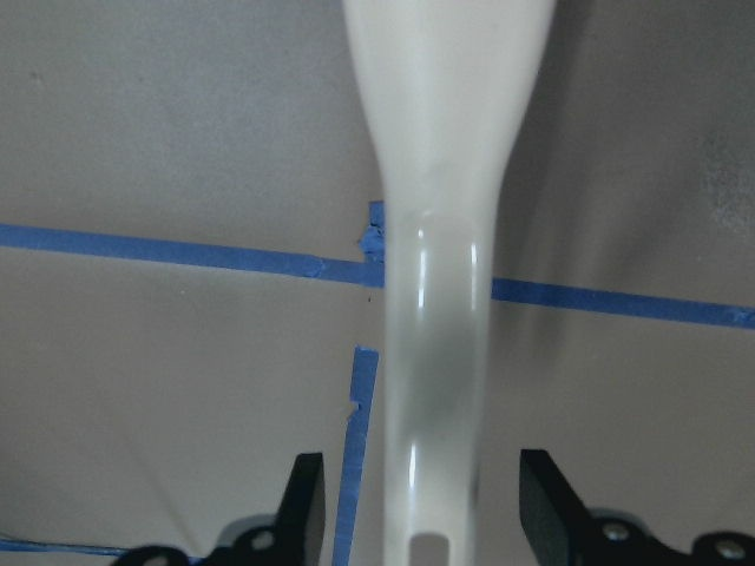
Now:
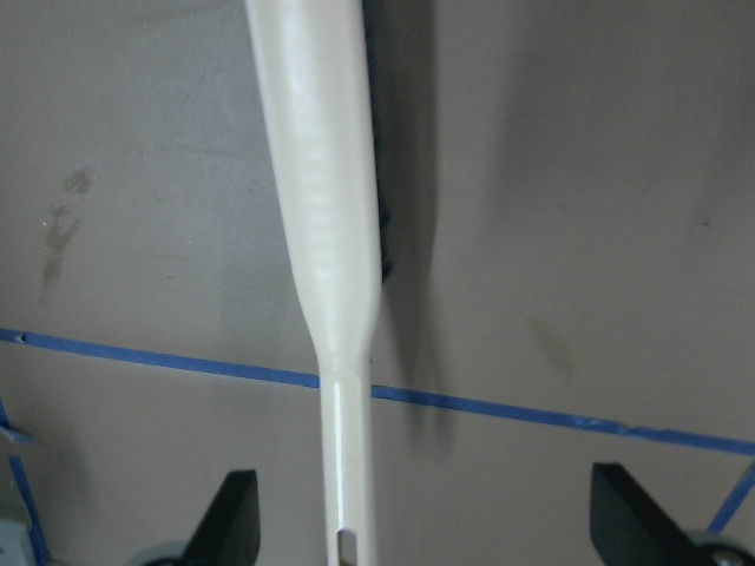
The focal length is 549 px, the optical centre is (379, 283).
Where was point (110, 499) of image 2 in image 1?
[39, 456]
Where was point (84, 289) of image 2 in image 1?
out of view
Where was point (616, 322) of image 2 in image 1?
out of view
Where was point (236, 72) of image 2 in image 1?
out of view
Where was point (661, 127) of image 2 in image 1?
out of view
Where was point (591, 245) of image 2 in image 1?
out of view
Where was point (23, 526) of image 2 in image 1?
out of view
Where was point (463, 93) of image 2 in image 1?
out of view
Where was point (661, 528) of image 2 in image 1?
on the gripper
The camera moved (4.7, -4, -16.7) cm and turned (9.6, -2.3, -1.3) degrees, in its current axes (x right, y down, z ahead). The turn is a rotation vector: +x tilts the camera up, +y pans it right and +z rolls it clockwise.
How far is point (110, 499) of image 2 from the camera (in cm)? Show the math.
Match in image 1: (39, 456)
Lens distortion: small
Corrected for the turn = (39, 456) rotated by (-9.6, 2.3, 1.3) degrees = (42, 550)
Disparity in x = 42 - 110 = -68 px
Pixels from centre = 42 - 379 = -337 px
Depth = (focal length * move right - pixels from centre * move ahead) / disparity = (549 * 4.7 - (-337) * (-16.7)) / (-68) = (2580.3 - 5627.9) / (-68) = -3047.6 / (-68) = 44.8 cm
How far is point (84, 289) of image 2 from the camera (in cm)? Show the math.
Match in image 1: out of view, so can't triangulate
Depth ~ 34.5 cm
